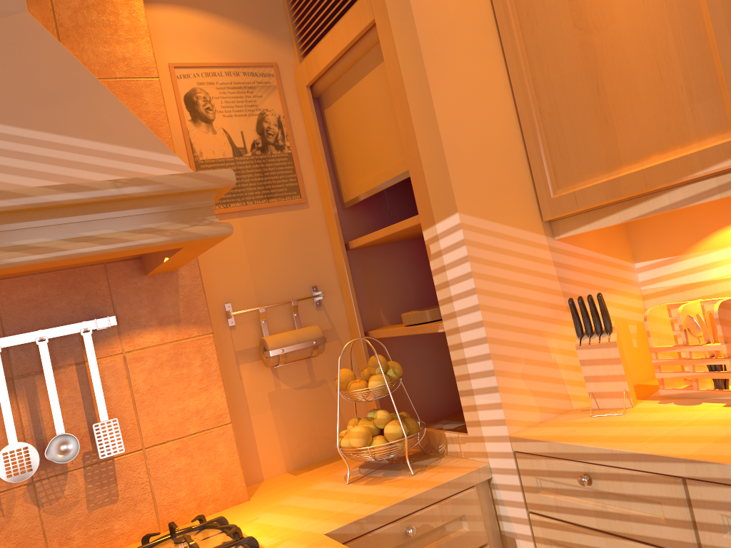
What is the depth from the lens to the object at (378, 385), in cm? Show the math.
Edges: (378, 374), (378, 398)
True size across the view ≈ 6.4 cm
Size in the image = 398 − 374 = 24 px
Focal length ≈ 630 px
Distance = focal length × true size / size in the image = 630 × 6.4 / 24 = 168.0 cm
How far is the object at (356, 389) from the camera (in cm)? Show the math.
Edges: (358, 379), (357, 400)
True size across the view ≈ 6.1 cm
Size in the image = √((358 − 357)² + (400 − 379)²) = 21 px
Distance = focal length × true size / size in the image = 630 × 6.1 / 21 = 183.0 cm
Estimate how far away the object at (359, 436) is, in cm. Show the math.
Edges: (347, 435), (372, 435)
True size across the view ≈ 6.7 cm
Size in the image = 372 − 347 = 25 px
Distance = focal length × true size / size in the image = 630 × 6.7 / 25 = 168.8 cm
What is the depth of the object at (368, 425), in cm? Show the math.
Edges: (360, 418), (379, 434)
True size across the view ≈ 6.8 cm
Size in the image = √((379 − 360)² + (434 − 418)²) = 25 px
Distance = focal length × true size / size in the image = 630 × 6.8 / 25 = 171.4 cm
